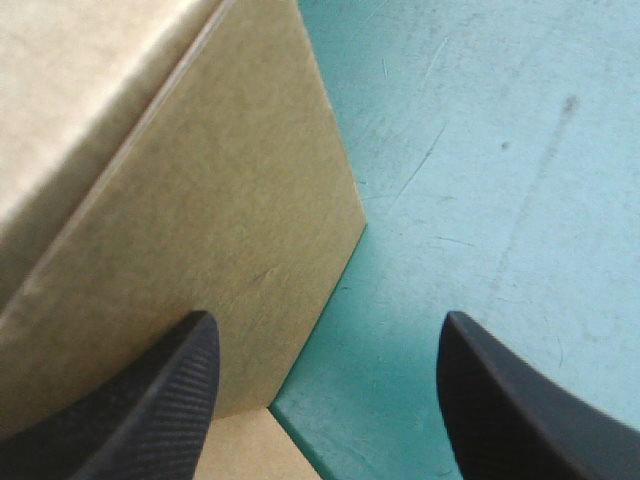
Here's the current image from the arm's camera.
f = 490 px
**Question:** Work out how far point (x=280, y=85) is from point (x=108, y=84). Give it in cm. Round it. Number only.
**Answer:** 4

**Question:** Quick one: depth of point (x=108, y=84) in cm? Round it. Number only.
**Answer:** 7

**Question:** What depth would a depth sensor at the camera report for point (x=590, y=276) in cm? Round it. Number only.
**Answer:** 23

**Question:** What's the length of the vector from point (x=411, y=75) to point (x=427, y=449) in cm? Round it. Number only.
**Answer:** 19

**Question:** Point (x=198, y=205) or point (x=411, y=75): which one is farther away from the camera?
**Answer:** point (x=411, y=75)

**Question:** Work out whether point (x=237, y=256) or point (x=427, y=449) is the more distant one.
**Answer:** point (x=427, y=449)

**Question:** Looking at this photo, what's the depth of point (x=280, y=85) in cm? Round it. Number only.
**Answer:** 10

**Question:** What is the direct line distance between point (x=198, y=205) and point (x=590, y=276) in cm? Round it. Number only.
**Answer:** 20

